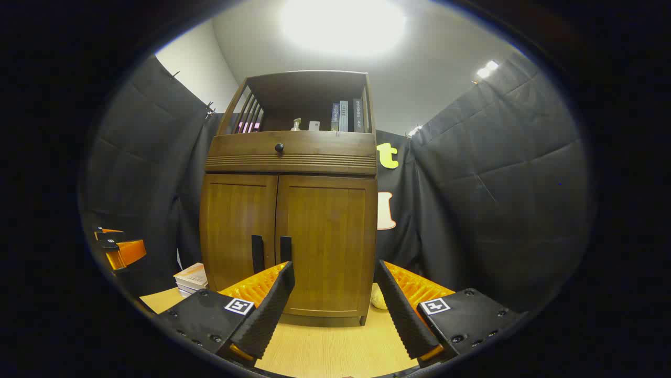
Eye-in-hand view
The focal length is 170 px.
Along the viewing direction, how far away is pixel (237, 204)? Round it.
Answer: 0.45 meters
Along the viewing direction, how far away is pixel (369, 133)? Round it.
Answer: 0.51 meters
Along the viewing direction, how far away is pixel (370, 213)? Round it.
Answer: 0.46 meters
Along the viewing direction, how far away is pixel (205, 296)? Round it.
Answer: 0.07 meters
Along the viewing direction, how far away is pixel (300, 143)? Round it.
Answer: 0.47 meters
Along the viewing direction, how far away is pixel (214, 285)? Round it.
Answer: 0.44 meters
